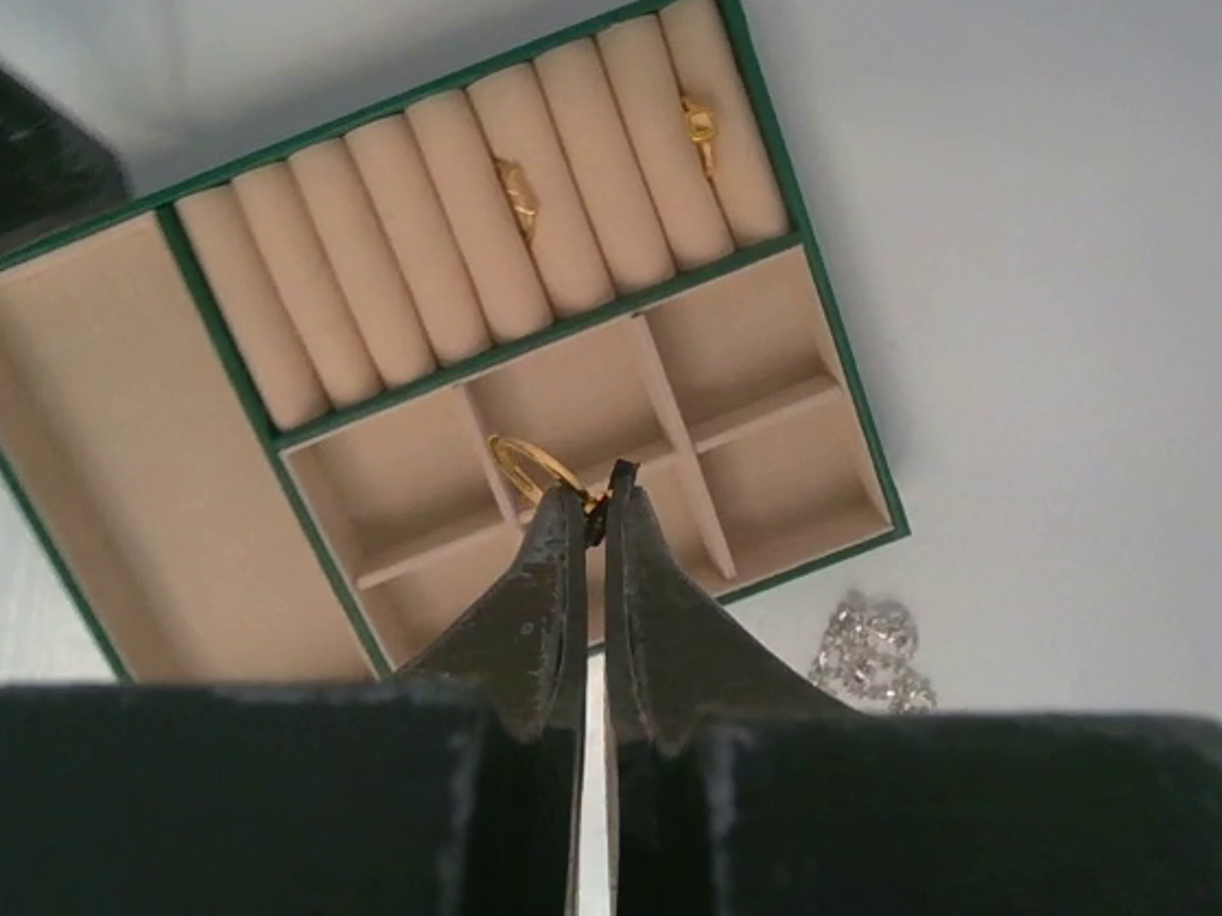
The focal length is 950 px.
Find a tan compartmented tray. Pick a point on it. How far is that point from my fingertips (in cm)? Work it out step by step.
Where the fingertips would meet: at (596, 499), depth ≈ 14.9 cm
Tan compartmented tray: at (506, 261), depth ≈ 23.6 cm
Ahead = object depth - fingertip depth = 23.6 - 14.9 = 8.7 cm
Right of the fingertips ≈ -2.4 cm
Down from the fingertips ≈ -5.0 cm
Distance = √(ahead² + right² + down²) = √(8.7² + (-2.4)² + (-5.0)²) = 10.3 cm
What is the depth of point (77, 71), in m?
0.24
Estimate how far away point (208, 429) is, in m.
0.26
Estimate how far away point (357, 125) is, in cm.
22.5
